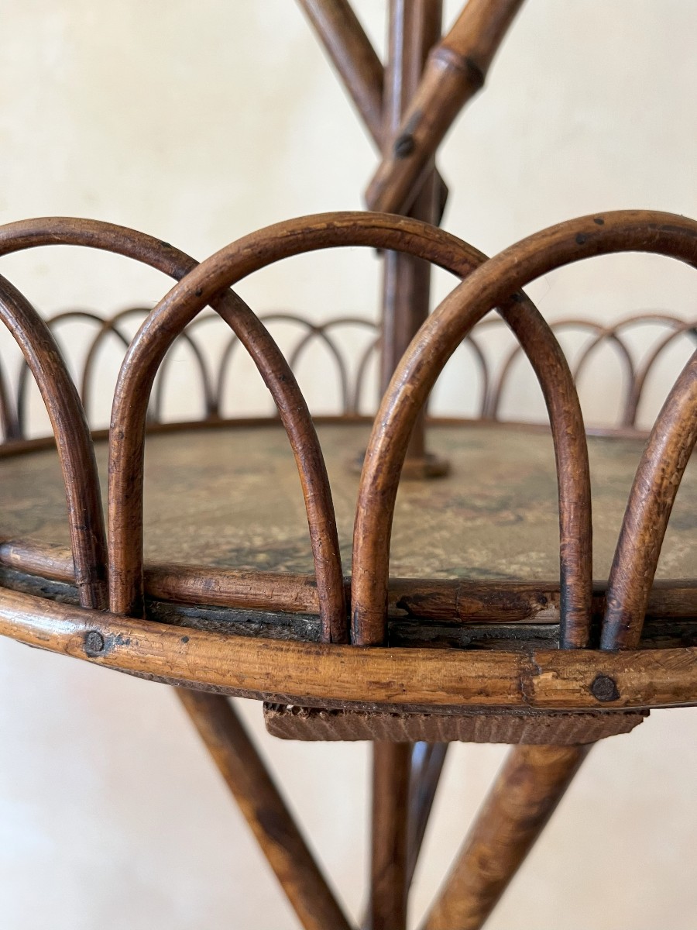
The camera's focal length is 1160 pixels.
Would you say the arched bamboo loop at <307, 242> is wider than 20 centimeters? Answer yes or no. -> No
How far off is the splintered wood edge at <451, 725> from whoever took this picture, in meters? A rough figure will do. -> 0.29 meters
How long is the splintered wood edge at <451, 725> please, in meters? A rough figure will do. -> 0.09 meters
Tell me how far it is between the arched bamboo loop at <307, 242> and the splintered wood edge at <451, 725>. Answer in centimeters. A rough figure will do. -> 13 centimeters
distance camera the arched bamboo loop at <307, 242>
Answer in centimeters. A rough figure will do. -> 26 centimeters
